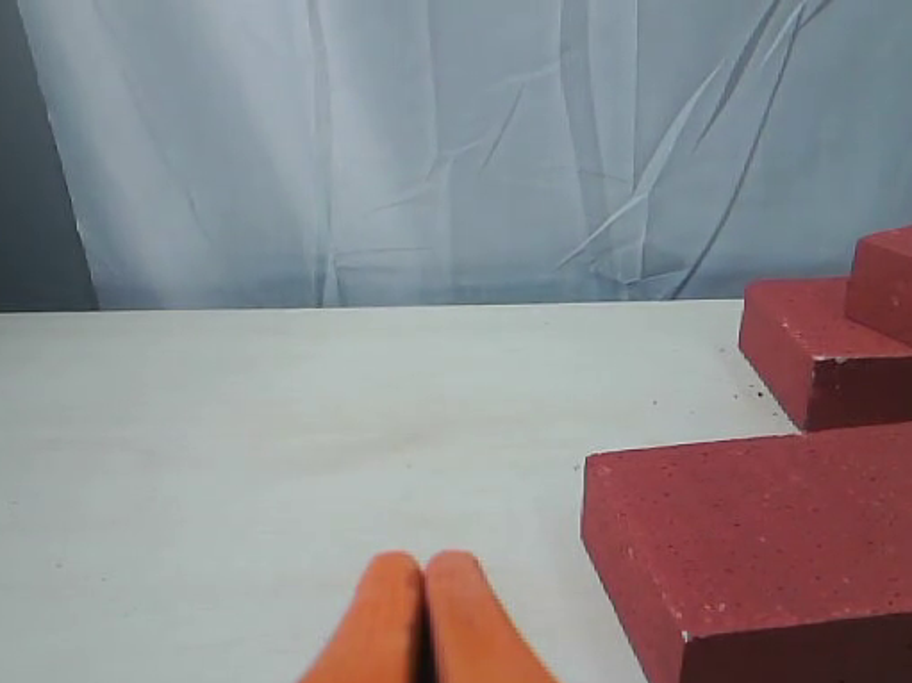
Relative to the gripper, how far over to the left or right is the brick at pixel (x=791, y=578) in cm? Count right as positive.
13.8
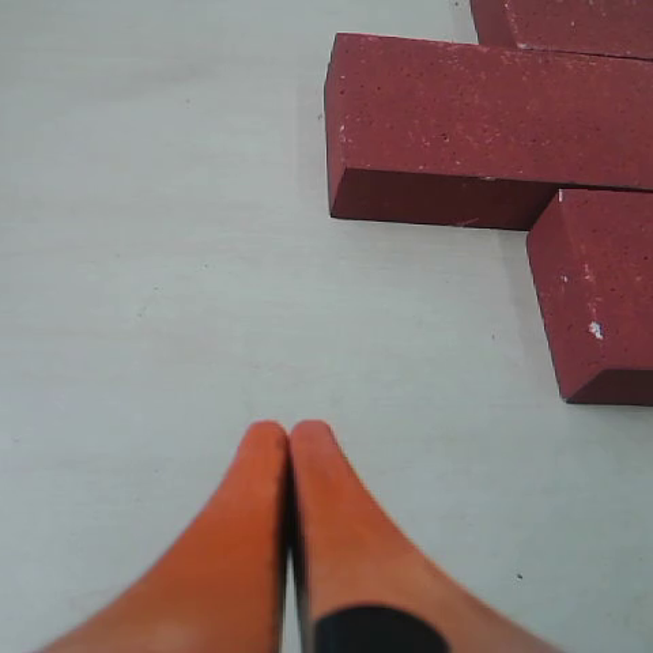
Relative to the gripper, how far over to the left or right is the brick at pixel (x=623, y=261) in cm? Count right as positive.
19.0
